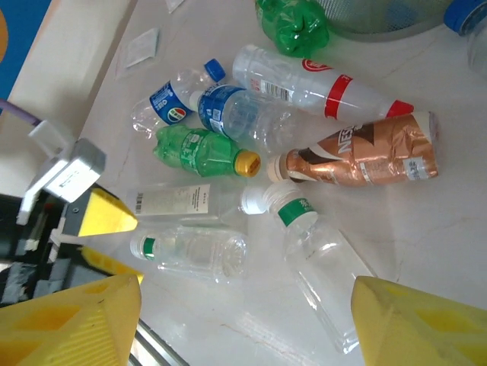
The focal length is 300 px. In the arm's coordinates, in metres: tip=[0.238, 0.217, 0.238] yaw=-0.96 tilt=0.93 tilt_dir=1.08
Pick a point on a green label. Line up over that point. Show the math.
Green label: pixel (300, 206)
Where the gripper would land: (371, 287)
Gap right in the image ~ -0.049 m
Gap up in the image ~ 0.075 m
Image right, in the arm's axes = (cos(yaw), sin(yaw)) = (cos(-0.96), sin(-0.96)) = (0.574, -0.819)
Image up, in the arm's axes = (-sin(yaw), cos(yaw)) = (0.819, 0.574)
Move = gap right * image right + gap up * image up = -0.049 * (0.574, -0.819) + 0.075 * (0.819, 0.574) = (0.033, 0.083) m
New position = tip + move = (0.238, 0.217) + (0.033, 0.083) = (0.271, 0.300) m
Length of the move = sqrt(0.033**2 + 0.083**2) = 0.089 m
Lined up before moving (within 0.02 m)? 0.089 >= 0.02, so no
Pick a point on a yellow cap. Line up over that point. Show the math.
Yellow cap: pixel (247, 162)
Where the gripper would land: (371, 287)
Gap right in the image ~ -0.107 m
Gap up in the image ~ 0.133 m
Image right, in the arm's axes = (cos(yaw), sin(yaw)) = (cos(-0.96), sin(-0.96)) = (0.574, -0.819)
Image up, in the arm's axes = (-sin(yaw), cos(yaw)) = (0.819, 0.574)
Move = gap right * image right + gap up * image up = -0.107 * (0.574, -0.819) + 0.133 * (0.819, 0.574) = (0.048, 0.164) m
New position = tip + move = (0.238, 0.217) + (0.048, 0.164) = (0.286, 0.381) m
Length of the move = sqrt(0.048**2 + 0.164**2) = 0.171 m
Lined up before moving (within 0.02 m)? 0.171 >= 0.02, so no
